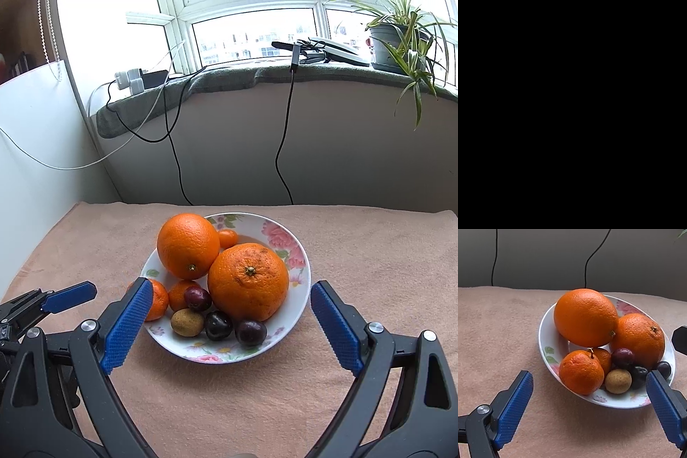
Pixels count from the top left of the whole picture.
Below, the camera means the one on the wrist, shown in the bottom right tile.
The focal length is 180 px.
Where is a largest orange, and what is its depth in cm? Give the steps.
Location: (586, 318)
Edge pixels: (555, 305), (616, 329)
Apparent size = sqrt((616 - 555)^2 + (329 - 305)^2) = 66 px
Physical size: about 7.1 cm
Depth = focal length * physical size / apparent size = 180 * 7.1 / 66 = 19.4 cm
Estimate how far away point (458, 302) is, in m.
0.227
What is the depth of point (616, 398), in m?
0.167
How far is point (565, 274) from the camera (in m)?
0.445
